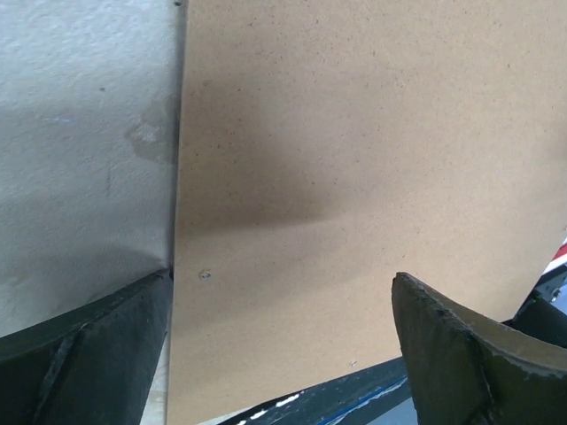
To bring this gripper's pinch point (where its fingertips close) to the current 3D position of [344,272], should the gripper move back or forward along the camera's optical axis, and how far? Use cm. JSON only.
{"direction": "forward", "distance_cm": 4.9}

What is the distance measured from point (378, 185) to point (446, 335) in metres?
0.093

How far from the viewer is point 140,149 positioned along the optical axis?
121 mm

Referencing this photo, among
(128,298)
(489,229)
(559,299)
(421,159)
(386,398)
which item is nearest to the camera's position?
(128,298)

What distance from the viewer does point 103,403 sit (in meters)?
0.096

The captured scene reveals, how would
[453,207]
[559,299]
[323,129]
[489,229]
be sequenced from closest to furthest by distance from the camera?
1. [323,129]
2. [453,207]
3. [489,229]
4. [559,299]

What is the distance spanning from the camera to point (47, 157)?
10.9 centimetres

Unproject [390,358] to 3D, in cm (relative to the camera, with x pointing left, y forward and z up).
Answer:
(-8.7, 30.3, -11.8)

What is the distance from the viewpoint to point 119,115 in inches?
4.45

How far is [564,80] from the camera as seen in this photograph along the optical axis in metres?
0.196

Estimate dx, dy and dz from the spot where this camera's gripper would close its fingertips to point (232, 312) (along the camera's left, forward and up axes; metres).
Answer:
(0.023, 0.028, -0.021)

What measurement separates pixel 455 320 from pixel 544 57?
15.8 cm

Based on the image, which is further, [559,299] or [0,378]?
[559,299]

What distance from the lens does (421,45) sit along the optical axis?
0.466 ft

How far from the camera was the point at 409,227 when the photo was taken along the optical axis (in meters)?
0.201

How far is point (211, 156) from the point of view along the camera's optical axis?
0.423 feet

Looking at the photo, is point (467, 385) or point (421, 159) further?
point (421, 159)

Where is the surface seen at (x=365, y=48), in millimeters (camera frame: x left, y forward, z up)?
(-29, 132, 58)

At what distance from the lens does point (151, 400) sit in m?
0.187

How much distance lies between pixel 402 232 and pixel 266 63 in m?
0.121

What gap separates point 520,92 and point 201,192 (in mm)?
163

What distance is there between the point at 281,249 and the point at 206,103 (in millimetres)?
73

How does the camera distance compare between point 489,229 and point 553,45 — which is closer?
point 553,45

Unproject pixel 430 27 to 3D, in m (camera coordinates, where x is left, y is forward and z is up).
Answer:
(-0.055, 0.140, 0.069)

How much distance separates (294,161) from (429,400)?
0.295 ft

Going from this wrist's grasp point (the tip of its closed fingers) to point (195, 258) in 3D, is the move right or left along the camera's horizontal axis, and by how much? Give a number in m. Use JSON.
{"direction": "left", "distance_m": 0.034}

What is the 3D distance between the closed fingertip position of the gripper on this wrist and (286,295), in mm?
41
